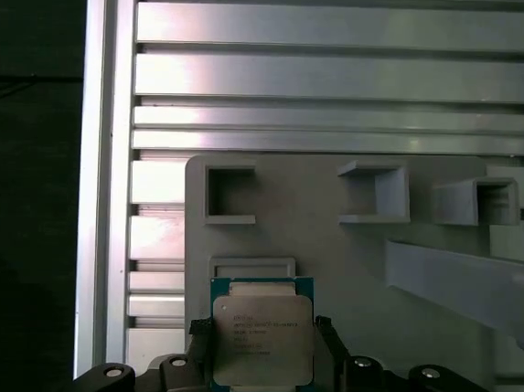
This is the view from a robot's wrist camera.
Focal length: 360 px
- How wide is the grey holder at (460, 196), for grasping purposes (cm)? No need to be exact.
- 3 centimetres
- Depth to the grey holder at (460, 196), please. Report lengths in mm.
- 229 millimetres
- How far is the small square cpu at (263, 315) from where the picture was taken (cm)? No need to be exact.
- 15 centimetres
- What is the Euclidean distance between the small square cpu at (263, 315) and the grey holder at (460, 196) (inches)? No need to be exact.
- 6 inches
